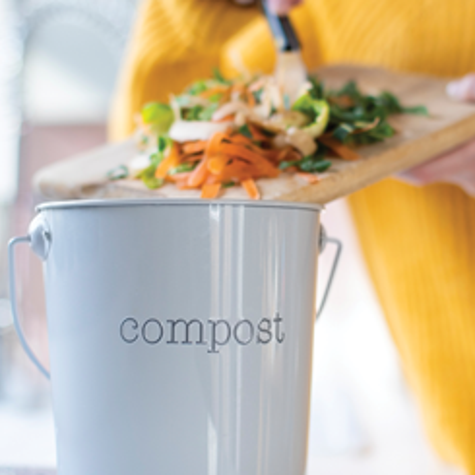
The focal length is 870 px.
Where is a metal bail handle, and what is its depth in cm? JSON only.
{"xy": [43, 251], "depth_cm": 50.2}
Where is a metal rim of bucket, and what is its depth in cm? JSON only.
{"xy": [175, 202], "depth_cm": 46.9}
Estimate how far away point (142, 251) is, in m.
0.471
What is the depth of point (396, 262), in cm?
101.9
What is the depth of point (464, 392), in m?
0.979
